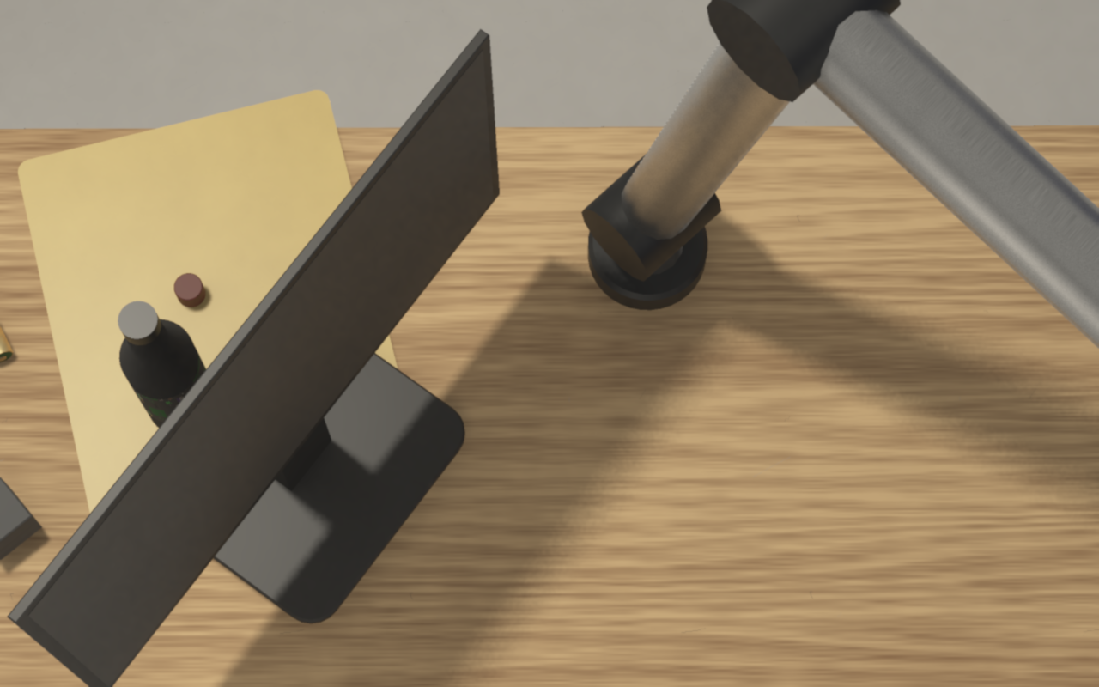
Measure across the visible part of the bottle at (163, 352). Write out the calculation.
True size ≈ 5.9 cm
Edge pixels: (125, 376), (190, 336)
Size in the image = sqrt((190 - 125)^2 + (376 - 336)^2) = 76 px
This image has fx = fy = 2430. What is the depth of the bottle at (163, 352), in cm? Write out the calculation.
Distance from the camera = focal length * true size / size in the image = 2430 * 5.9 / 76 = 188.6 cm
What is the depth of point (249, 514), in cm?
202.3
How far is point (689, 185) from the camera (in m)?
1.780
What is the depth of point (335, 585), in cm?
200.6
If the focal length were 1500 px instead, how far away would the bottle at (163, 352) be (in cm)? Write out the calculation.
Distance from the camera = focal length * true size / size in the image = 1500 * 5.9 / 76 = 116.4 cm
